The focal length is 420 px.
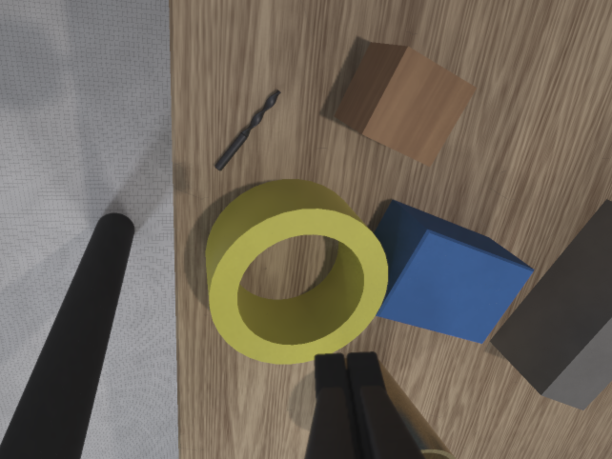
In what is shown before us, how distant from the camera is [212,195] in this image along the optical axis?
25.6 centimetres

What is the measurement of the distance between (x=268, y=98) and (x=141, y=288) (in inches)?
39.81

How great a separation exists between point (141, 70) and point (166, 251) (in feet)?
1.48

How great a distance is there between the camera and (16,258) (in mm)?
1006

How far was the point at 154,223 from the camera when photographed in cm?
105.6

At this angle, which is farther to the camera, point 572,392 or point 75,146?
point 75,146

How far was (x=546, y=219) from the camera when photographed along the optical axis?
33.4cm

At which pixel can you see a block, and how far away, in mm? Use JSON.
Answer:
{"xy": [445, 274], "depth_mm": 265}

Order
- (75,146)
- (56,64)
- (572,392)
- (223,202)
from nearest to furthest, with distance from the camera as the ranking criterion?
(223,202)
(572,392)
(56,64)
(75,146)

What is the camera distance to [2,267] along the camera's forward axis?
1007 mm

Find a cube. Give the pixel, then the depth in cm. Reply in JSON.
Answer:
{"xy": [404, 101], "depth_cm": 21.2}

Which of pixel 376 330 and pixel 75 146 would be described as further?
pixel 75 146

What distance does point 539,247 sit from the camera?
0.34 metres

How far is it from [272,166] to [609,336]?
0.28 meters

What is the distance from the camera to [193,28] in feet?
0.70

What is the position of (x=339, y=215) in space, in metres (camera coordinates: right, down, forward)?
(0.018, -0.008, 0.229)

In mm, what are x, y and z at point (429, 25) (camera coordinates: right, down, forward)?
(71, -119, 244)

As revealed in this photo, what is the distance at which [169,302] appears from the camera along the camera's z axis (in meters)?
1.17

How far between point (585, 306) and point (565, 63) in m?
0.18
